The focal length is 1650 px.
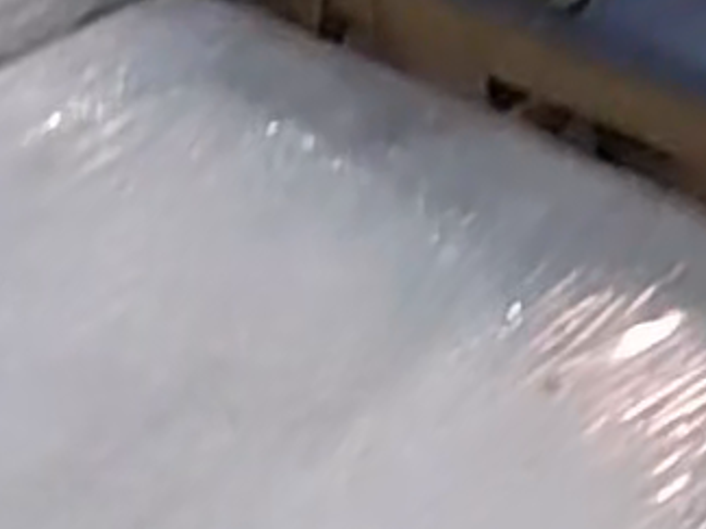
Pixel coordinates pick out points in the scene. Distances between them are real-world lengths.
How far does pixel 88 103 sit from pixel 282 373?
0.39m

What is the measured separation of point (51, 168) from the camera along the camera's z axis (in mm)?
1387

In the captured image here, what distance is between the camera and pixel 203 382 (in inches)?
46.98

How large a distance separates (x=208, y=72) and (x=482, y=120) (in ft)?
0.84

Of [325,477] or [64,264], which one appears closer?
[325,477]

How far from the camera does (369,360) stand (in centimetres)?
122.7

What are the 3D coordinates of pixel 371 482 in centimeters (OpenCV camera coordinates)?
(1.3, 14.8, 112.5)

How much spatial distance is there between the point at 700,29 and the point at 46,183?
57.7 cm

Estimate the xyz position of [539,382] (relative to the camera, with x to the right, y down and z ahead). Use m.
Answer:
(0.142, 0.089, 1.251)

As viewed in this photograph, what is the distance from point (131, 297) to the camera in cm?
127.2

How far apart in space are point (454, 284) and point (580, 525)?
0.863ft

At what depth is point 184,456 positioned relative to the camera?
1126 millimetres

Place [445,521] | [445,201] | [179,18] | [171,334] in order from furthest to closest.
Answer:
[179,18] > [445,201] > [171,334] > [445,521]

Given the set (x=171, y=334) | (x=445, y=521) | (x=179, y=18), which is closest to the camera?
(x=445, y=521)

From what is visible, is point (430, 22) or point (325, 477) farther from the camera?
point (430, 22)

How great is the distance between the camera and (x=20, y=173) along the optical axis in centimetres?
137.7

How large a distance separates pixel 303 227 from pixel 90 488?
0.34m

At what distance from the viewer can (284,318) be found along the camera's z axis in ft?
4.12

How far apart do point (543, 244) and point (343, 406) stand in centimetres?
29.0

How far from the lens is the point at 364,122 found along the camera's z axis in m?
1.48

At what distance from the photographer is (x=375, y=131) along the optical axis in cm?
147.0

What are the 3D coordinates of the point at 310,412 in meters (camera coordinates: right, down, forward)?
(-0.030, 0.105, 1.172)
